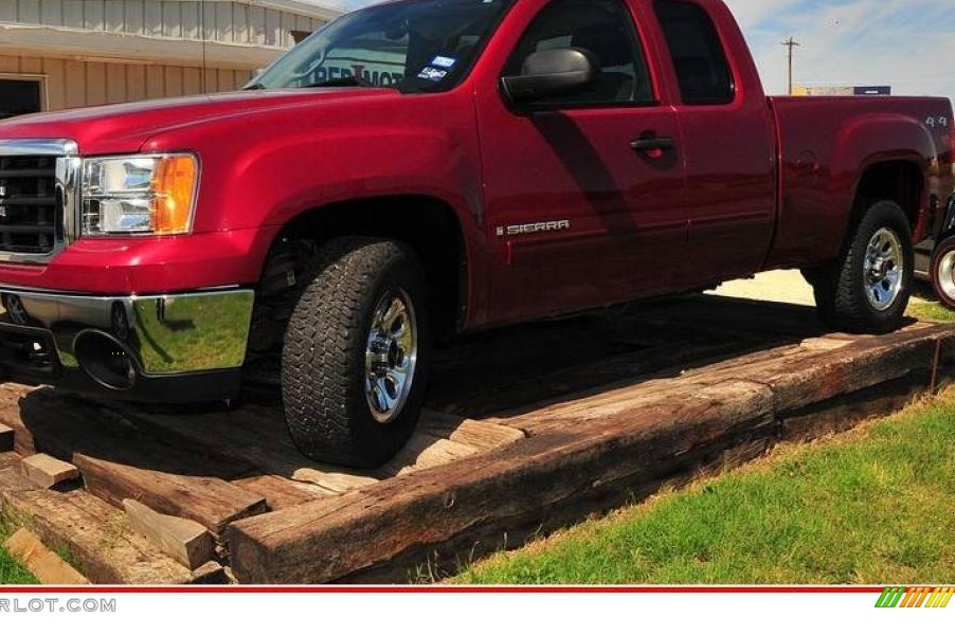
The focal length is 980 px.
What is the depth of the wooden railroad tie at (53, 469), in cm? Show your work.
Edge pixels: (21, 459), (77, 479)
Physical span: about 22.3 cm
Apparent span = sqrt((77 - 21)^2 + (479 - 459)^2) = 59 px
Distance from the camera = focal length * physical span / apparent span = 980 * 22.3 / 59 = 370.4 cm
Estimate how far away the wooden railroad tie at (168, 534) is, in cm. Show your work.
Edge pixels: (122, 500), (212, 558)
Physical span: about 32.6 cm
Apparent span = sqrt((212 - 122)^2 + (558 - 500)^2) = 107 px
Distance from the camera = focal length * physical span / apparent span = 980 * 32.6 / 107 = 298.6 cm
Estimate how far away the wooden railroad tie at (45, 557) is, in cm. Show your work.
Edge pixels: (18, 528), (85, 584)
Physical span: about 29.1 cm
Apparent span = sqrt((85 - 18)^2 + (584 - 528)^2) = 87 px
Distance from the camera = focal length * physical span / apparent span = 980 * 29.1 / 87 = 327.8 cm
